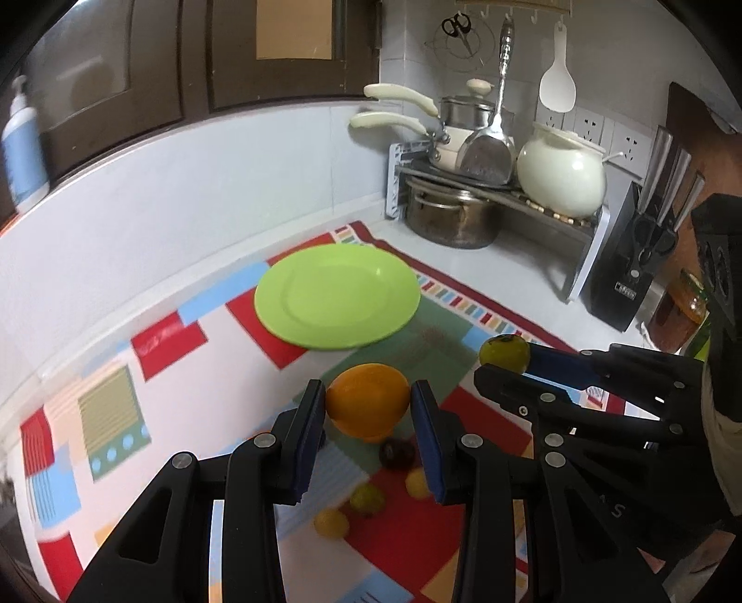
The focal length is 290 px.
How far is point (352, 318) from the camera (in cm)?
35.0
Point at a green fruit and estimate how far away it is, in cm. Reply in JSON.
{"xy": [508, 352], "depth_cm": 14.4}
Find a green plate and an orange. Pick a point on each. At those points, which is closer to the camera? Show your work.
Green plate: pixel (336, 296), depth: about 38.3 cm
Orange: pixel (367, 400), depth: about 10.5 cm
Comparison: 10.5 < 38.3
Answer: orange
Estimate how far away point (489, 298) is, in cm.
39.4
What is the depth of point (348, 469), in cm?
21.9
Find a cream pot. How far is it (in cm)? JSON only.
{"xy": [560, 168], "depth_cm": 28.9}
